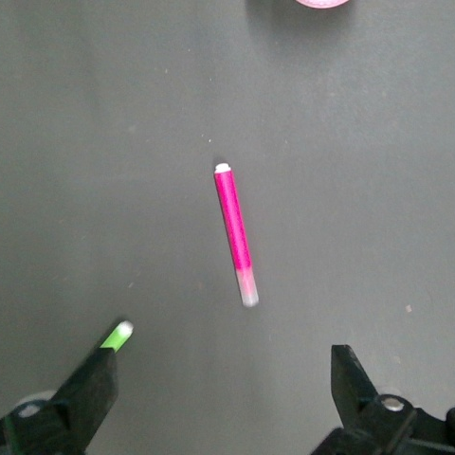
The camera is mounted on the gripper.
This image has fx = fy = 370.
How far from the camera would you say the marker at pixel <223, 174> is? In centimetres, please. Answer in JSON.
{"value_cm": 32.9}
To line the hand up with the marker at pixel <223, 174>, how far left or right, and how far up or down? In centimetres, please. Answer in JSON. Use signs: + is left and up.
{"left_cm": 1.3, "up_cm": 9.8}
